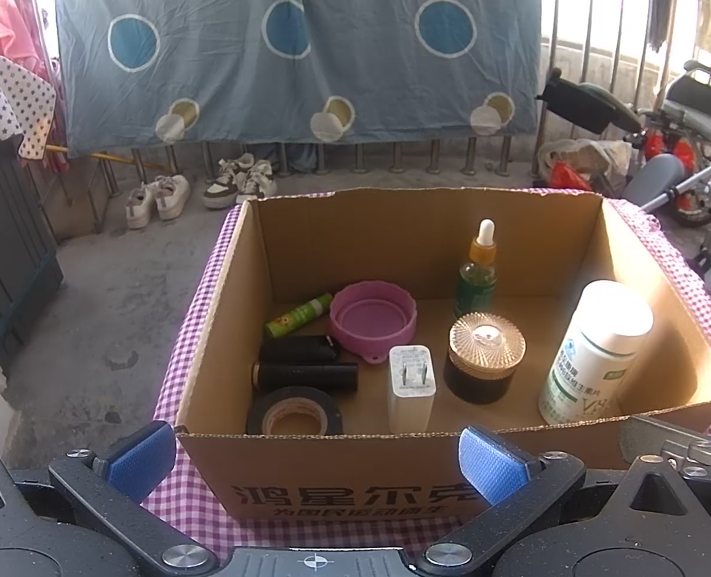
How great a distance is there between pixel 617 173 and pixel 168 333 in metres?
1.441

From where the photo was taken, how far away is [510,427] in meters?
0.284

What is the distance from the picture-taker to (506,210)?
334mm

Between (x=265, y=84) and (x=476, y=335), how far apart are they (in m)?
1.311

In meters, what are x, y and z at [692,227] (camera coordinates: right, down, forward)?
(1.288, -0.258, 1.326)

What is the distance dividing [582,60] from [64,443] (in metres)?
1.962

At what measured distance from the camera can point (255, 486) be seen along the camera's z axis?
0.201 meters

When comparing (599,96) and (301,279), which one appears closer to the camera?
(301,279)

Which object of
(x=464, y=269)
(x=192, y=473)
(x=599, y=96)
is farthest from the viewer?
(x=599, y=96)

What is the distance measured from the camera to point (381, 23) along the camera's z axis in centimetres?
123.7

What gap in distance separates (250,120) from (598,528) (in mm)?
1537

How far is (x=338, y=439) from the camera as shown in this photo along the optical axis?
0.170 m

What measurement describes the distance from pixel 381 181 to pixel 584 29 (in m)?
0.990

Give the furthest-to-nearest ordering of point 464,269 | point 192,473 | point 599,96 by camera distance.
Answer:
point 599,96, point 464,269, point 192,473

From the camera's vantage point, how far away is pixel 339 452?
0.177 m

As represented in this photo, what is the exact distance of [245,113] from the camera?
1.396m

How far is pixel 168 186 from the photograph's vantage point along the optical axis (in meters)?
1.407

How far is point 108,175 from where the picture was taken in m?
1.505

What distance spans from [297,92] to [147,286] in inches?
30.90

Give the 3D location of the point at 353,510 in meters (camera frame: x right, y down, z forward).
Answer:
(0.000, 0.122, 0.225)

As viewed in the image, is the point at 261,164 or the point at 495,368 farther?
the point at 261,164

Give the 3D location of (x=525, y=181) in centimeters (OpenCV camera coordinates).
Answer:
(64.5, -41.1, 157.7)

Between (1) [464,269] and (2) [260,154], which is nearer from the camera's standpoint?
(1) [464,269]
